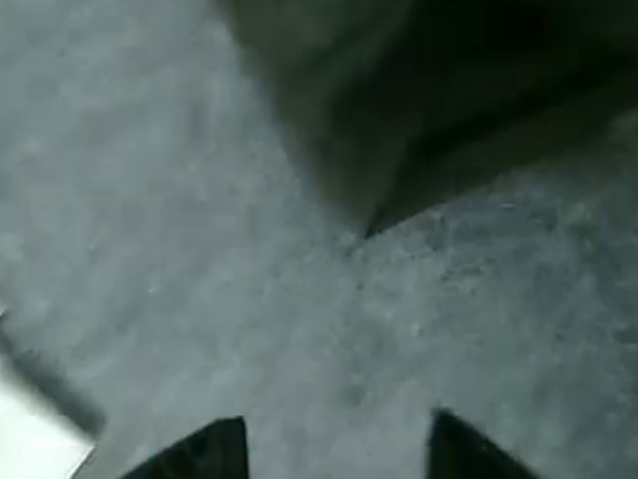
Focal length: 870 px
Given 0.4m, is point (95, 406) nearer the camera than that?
yes
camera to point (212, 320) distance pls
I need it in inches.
About 9in from the camera.
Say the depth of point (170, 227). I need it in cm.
Maybe 24cm.
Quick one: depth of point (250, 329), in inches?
About 9in from the camera.
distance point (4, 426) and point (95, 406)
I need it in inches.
1in
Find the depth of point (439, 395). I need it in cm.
I'd estimate 23cm.
